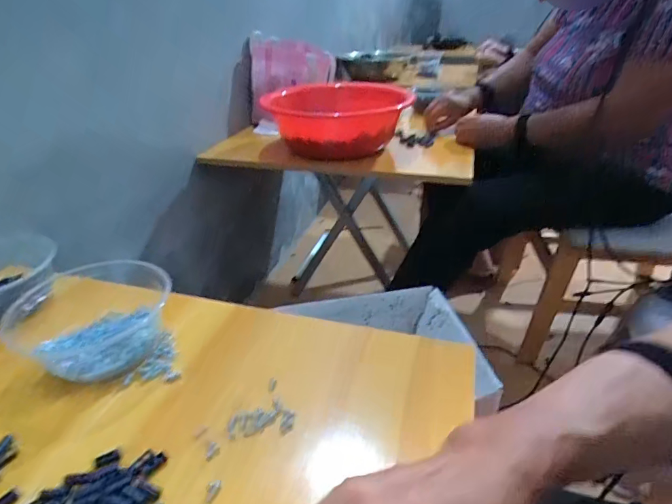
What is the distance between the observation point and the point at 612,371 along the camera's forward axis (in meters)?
0.267

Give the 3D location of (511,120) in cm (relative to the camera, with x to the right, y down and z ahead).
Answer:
(36.5, -27.3, 85.4)

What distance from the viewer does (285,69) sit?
1.117 metres

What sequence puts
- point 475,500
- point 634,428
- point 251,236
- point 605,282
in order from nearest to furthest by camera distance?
point 475,500 < point 634,428 < point 605,282 < point 251,236

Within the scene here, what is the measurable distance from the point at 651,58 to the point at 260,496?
2.772 ft

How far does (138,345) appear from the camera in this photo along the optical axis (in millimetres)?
377

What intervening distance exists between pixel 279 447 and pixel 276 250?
1.132 m

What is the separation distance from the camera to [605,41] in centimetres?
72.5

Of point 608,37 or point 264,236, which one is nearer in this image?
point 608,37

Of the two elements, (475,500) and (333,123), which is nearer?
(475,500)

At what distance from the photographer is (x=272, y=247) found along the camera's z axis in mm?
1410

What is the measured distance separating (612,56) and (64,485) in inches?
37.01

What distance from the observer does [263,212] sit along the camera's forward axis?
1316mm

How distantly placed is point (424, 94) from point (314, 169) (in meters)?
0.404

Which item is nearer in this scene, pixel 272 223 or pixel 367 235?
pixel 272 223

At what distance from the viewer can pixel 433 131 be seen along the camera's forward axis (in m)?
1.099

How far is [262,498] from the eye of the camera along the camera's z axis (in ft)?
0.933

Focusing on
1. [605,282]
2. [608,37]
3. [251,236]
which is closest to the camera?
[608,37]

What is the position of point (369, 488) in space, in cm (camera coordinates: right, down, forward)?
(1.5, 10.7, 18.6)

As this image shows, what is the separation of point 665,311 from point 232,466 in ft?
2.563

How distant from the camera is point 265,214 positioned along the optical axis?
1.325 meters

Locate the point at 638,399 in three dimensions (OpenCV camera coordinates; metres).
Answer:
(0.179, 0.088, 0.244)

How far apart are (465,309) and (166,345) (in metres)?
1.003
